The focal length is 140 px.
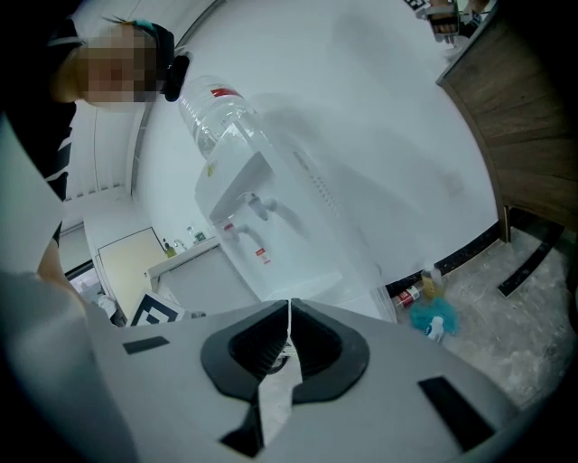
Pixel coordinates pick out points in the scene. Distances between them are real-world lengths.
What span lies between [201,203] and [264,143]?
25.8 cm

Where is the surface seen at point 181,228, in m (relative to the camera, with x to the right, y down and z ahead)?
(-0.941, -0.019, 1.004)

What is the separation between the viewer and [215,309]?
2.097 feet

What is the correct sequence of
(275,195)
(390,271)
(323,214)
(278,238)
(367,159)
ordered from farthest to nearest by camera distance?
(390,271), (367,159), (278,238), (275,195), (323,214)

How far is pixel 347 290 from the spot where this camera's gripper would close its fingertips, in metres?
0.200

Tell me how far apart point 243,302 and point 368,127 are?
3.638ft

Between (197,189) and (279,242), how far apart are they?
28.4 cm

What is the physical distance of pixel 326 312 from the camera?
7.9cm

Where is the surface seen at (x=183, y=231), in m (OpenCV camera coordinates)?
(-0.911, 0.004, 0.995)

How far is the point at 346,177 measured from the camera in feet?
1.556

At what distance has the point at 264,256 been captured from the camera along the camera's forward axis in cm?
35.3

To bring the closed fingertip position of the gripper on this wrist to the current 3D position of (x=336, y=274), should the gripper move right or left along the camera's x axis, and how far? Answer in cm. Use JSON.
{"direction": "right", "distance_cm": 10.3}

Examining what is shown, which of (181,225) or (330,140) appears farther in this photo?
(181,225)

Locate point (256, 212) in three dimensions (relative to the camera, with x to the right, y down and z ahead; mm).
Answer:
(-64, -36, 256)

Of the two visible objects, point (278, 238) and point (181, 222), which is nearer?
point (278, 238)

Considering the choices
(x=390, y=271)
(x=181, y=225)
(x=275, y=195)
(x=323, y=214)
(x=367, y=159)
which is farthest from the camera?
(x=181, y=225)

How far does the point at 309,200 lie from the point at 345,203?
330 mm

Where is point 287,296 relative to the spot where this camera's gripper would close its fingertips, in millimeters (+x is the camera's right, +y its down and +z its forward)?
(1, 107, 208)

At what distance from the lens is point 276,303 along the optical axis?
0.095 meters

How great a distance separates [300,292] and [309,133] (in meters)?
0.558

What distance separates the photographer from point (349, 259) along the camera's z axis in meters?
0.237

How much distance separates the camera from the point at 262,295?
37.7 cm

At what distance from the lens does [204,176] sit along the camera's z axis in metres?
0.310

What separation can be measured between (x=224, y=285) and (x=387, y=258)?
0.882 meters

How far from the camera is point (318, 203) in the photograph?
0.801 feet

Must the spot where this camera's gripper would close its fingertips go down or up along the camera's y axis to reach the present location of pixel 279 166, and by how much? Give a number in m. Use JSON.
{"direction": "up", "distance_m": 0.168}
